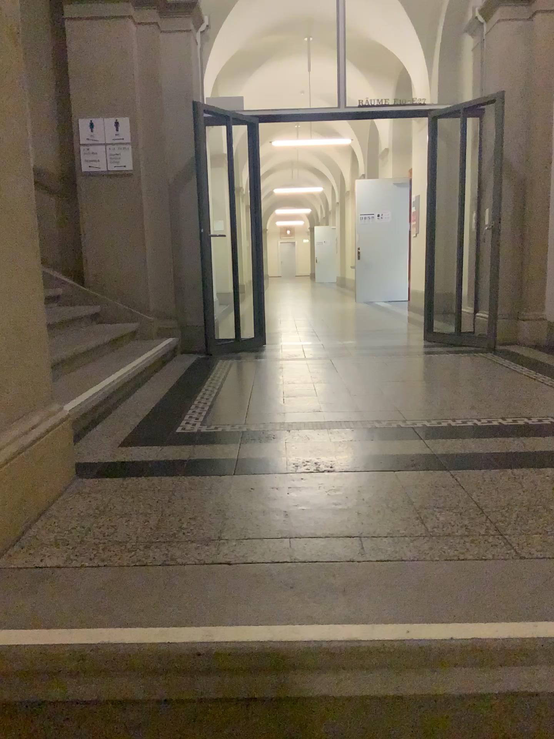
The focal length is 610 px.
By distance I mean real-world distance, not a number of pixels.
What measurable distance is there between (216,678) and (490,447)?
1626 mm

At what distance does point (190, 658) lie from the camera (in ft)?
4.21

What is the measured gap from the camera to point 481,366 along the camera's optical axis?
4383 millimetres

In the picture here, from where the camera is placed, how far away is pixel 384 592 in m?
1.45

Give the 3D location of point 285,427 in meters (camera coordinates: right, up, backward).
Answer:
(0.05, -0.32, -2.96)

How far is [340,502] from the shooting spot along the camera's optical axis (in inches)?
79.3

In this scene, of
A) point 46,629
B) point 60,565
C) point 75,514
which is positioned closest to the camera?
point 46,629

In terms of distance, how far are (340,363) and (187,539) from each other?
9.85 feet

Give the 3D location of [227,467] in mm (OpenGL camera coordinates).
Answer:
(-187, -415, -2393)

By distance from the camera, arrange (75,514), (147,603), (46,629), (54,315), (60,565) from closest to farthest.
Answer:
(46,629) → (147,603) → (60,565) → (75,514) → (54,315)

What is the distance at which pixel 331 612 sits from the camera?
1365 mm

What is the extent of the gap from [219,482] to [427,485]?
0.74 m

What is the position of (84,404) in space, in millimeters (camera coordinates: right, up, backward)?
(-804, -179, -2566)

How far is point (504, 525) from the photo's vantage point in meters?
1.79

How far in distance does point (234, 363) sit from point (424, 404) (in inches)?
74.3

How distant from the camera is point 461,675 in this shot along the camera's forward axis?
4.31ft

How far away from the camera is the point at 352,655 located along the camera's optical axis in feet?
4.22

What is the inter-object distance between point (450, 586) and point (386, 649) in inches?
11.0

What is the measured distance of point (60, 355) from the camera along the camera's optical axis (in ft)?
12.7

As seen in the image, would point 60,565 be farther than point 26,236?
No

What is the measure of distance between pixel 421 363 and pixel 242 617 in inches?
136

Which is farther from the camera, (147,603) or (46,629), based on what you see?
(147,603)

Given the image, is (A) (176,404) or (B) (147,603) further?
(A) (176,404)
